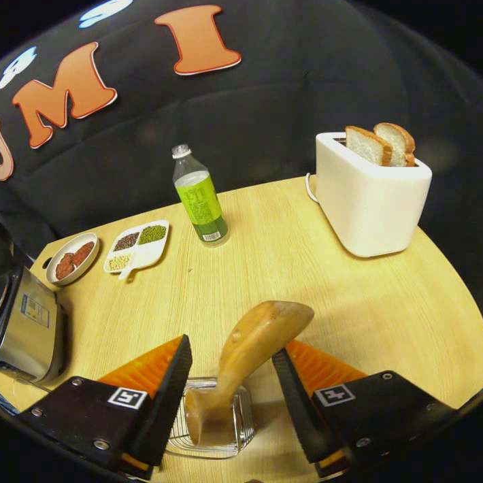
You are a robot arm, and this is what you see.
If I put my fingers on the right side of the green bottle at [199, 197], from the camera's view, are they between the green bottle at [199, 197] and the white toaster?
yes
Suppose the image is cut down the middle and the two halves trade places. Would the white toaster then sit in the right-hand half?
no
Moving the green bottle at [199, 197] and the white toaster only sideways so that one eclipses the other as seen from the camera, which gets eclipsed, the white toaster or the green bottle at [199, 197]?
the green bottle
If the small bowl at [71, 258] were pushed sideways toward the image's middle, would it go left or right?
right
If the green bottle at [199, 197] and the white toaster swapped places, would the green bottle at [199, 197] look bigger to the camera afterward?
yes
